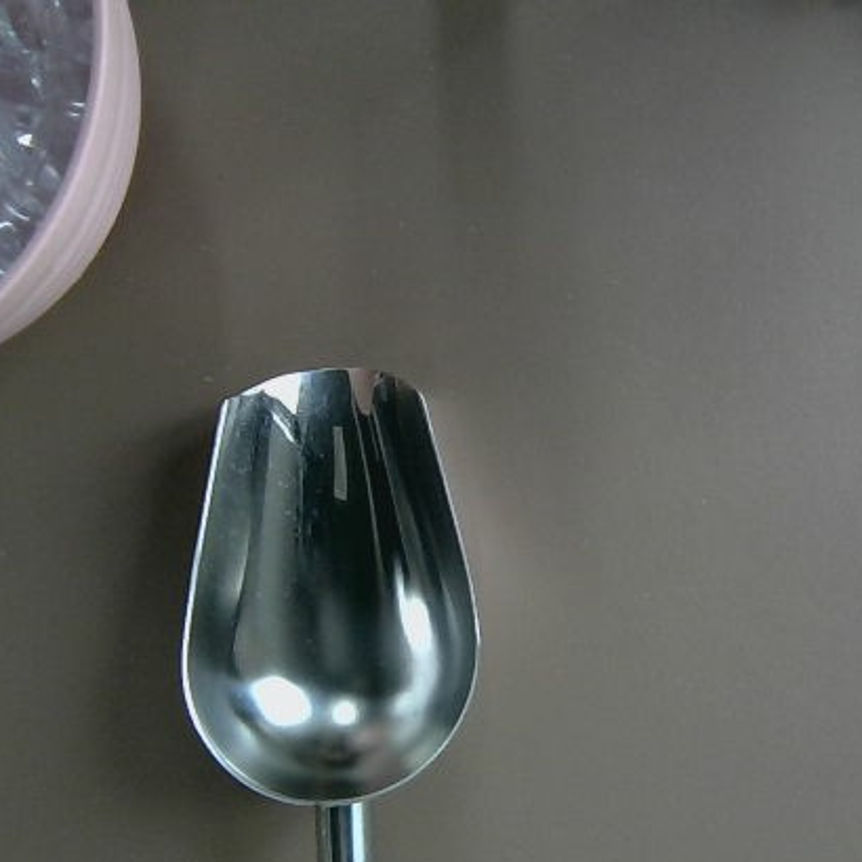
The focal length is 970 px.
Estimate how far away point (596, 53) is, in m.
0.351
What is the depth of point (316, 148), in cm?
35.4
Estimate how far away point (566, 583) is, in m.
0.358
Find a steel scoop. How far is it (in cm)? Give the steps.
Location: (331, 635)
Edges: (183, 674), (468, 699)
Apparent size = sqrt((468 - 183)**2 + (699 - 674)**2) = 286 px
Actual size ~ 9.5 cm
Distance = focal length * actual size / apparent size = 970 * 9.5 / 286 = 32.2 cm
